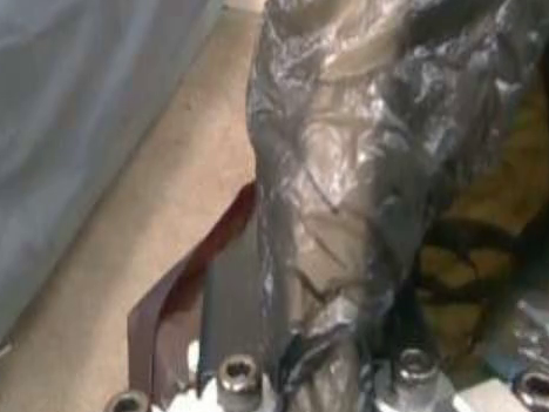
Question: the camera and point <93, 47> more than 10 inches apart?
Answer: Yes

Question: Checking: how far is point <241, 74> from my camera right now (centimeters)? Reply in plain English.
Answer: Relative to the camera, point <241, 74> sits at a depth of 95.6 centimeters.

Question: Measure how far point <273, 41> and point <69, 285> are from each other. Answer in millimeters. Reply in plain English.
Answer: Straight-line distance, point <273, 41> to point <69, 285>: 569 millimeters.

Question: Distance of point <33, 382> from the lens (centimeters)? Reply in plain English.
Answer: The depth of point <33, 382> is 55.8 centimeters.

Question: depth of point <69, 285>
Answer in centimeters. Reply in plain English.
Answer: The distance between the lens and point <69, 285> is 63.8 centimeters.

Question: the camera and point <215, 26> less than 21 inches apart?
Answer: No

